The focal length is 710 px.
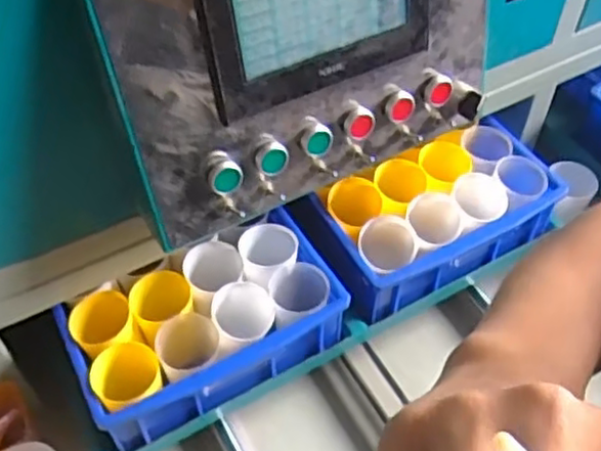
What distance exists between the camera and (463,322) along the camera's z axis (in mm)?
890

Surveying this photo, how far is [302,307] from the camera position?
0.723 metres

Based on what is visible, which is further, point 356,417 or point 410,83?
point 356,417

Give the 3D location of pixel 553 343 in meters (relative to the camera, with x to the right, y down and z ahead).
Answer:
(0.098, 0.046, 0.274)

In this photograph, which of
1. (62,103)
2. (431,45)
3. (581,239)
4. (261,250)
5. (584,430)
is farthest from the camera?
(261,250)

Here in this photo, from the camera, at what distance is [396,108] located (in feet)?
2.139

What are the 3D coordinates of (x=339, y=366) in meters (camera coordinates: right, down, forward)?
(0.046, 0.166, 0.837)

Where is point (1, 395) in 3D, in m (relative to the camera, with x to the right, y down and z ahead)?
(-0.307, 0.174, 0.741)

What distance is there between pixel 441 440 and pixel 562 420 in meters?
0.031

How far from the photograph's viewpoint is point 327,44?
58.1 centimetres

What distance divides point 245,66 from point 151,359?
0.311 m

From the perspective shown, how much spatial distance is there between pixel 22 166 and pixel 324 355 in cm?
37.8

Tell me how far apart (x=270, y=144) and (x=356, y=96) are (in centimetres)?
9.4

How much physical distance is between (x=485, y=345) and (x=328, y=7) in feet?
1.216

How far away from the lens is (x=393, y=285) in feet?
2.482

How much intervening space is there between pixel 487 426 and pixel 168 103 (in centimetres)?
41.9

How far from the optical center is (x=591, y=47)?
91.2 centimetres

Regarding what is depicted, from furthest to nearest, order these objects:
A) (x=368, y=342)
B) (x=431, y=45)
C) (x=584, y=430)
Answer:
(x=368, y=342) > (x=431, y=45) > (x=584, y=430)

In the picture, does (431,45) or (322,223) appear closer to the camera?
(431,45)

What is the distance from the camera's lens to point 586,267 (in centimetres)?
33.6

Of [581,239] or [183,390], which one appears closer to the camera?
[581,239]

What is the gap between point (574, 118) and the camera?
1.013m

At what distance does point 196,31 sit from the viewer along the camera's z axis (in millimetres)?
524
